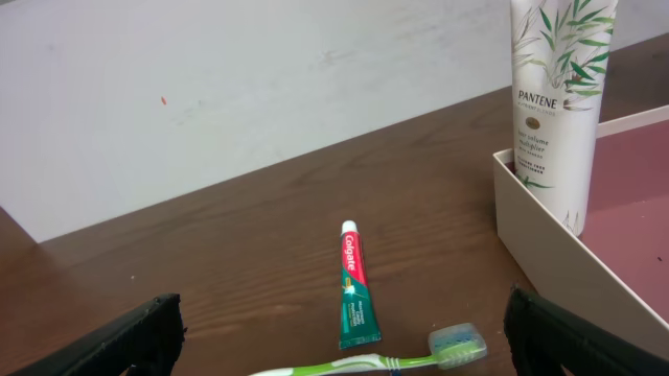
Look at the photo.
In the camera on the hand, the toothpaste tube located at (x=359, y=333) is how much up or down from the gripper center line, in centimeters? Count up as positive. -15.3
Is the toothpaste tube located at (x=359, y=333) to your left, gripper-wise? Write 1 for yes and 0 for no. 0
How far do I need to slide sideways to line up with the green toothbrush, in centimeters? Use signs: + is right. 8.5
